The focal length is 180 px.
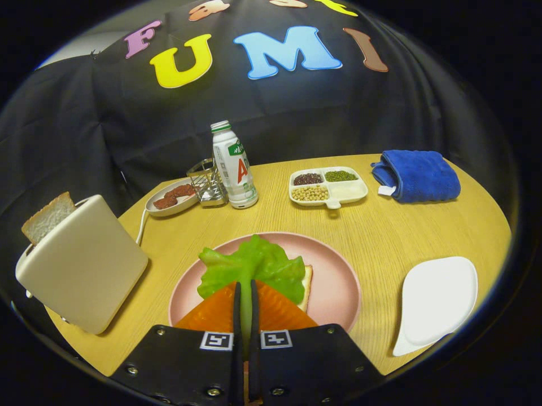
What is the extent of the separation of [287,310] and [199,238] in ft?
0.903

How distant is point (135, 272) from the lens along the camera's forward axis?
0.732 ft

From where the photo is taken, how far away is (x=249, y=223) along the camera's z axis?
347 mm

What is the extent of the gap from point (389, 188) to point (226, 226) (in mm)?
350

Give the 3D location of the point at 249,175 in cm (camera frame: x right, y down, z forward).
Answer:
(-4.4, -6.6, 37.4)

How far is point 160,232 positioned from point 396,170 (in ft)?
1.755

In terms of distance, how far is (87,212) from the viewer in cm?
15.7

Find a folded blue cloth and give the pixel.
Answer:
(417,175)

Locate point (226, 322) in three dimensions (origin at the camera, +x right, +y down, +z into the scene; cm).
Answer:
(-2.2, 7.5, 7.9)

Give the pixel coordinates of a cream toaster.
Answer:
[84, 268]

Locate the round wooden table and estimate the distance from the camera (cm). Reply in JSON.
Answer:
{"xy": [389, 231], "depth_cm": 24.9}

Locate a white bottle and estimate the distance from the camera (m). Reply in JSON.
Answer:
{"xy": [234, 166], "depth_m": 0.345}

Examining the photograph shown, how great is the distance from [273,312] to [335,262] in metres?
0.122

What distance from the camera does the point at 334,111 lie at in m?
0.592

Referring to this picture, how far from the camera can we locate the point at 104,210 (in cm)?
18.8

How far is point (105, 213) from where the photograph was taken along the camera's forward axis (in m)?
0.188

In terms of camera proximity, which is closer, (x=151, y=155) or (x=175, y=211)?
(x=175, y=211)

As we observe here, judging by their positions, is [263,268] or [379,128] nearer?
[263,268]

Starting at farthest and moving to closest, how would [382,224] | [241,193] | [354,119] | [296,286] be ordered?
[354,119], [241,193], [382,224], [296,286]

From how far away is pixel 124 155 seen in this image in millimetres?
751

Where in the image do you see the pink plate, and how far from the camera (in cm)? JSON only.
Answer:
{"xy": [345, 282], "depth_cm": 16.9}

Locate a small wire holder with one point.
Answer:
(207, 181)

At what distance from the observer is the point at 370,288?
0.564 ft
